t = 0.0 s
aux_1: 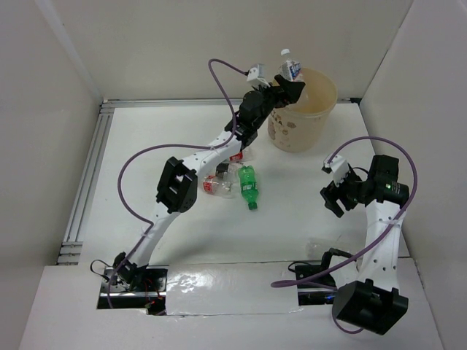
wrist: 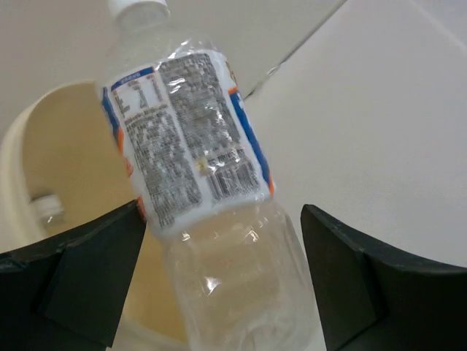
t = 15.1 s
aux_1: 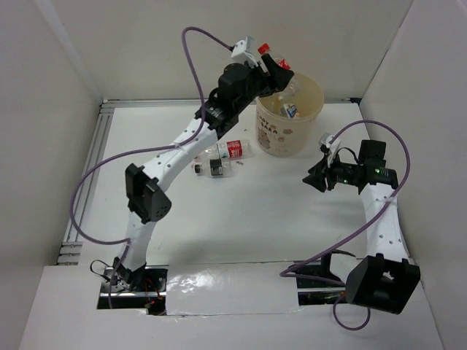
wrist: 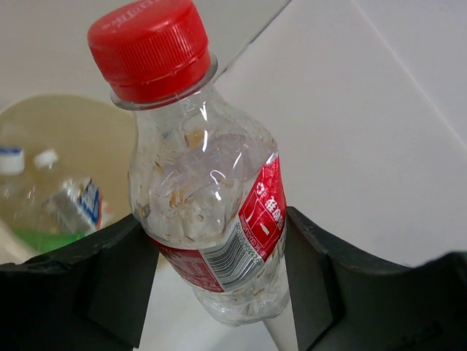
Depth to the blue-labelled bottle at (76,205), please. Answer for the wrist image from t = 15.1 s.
approximately 37.7 centimeters
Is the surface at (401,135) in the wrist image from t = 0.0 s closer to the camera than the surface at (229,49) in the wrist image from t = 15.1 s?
yes
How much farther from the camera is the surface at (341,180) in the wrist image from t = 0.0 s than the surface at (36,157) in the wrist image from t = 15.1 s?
15.0 centimeters
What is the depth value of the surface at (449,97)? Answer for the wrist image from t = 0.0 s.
approximately 41.7 centimeters
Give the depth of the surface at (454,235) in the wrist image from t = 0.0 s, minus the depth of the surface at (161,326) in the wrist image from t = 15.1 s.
-10.2 centimeters
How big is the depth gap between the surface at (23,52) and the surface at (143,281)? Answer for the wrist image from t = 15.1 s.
approximately 26.7 centimeters
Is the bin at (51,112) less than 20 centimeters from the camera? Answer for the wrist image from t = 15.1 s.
no
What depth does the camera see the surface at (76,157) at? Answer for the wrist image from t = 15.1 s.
approximately 39.5 centimeters
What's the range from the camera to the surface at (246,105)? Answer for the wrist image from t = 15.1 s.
approximately 66.8 centimeters
